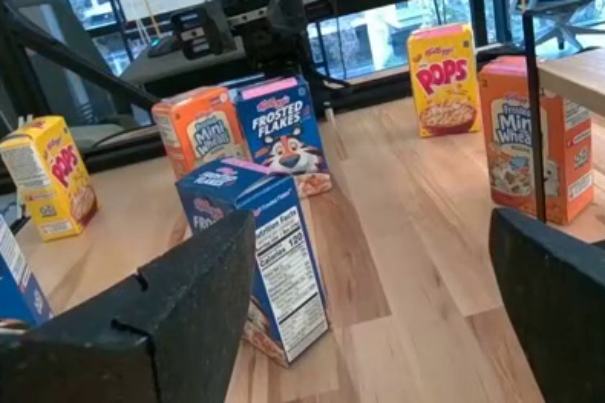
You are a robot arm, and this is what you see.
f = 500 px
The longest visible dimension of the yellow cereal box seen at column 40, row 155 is 13.3 centimetres.
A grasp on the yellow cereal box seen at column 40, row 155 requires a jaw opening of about 7.6 centimetres.
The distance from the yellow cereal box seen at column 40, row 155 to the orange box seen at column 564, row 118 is 51.0 centimetres.
